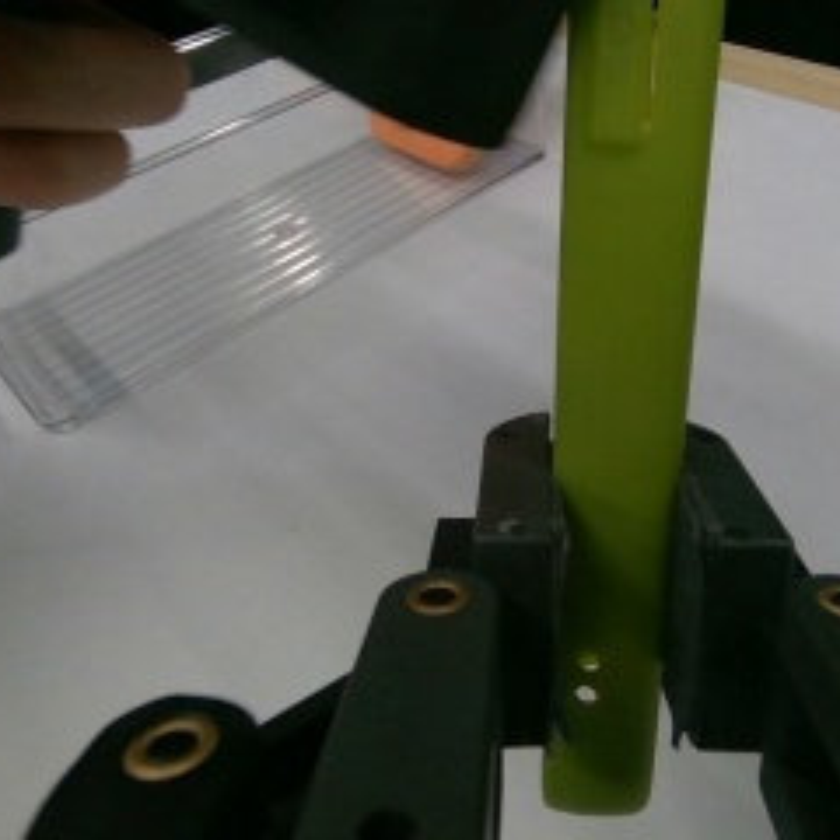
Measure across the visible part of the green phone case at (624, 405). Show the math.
Physical size ≈ 1.4 cm
Edge pixels: (558, 401), (683, 409)
Size in pixels = √((683 − 558)² + (409 − 401)²) = 125 px
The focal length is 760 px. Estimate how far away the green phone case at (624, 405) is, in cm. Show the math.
Depth = focal length × physical size ÷ size in pixels = 760 × 1.4 ÷ 125 = 8.5 cm
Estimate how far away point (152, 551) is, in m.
0.226
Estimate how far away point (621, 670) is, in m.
0.091
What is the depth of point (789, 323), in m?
0.269
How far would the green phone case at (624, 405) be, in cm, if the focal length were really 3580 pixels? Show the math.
Depth = focal length × physical size ÷ size in pixels = 3580 × 1.4 ÷ 125 = 40.1 cm
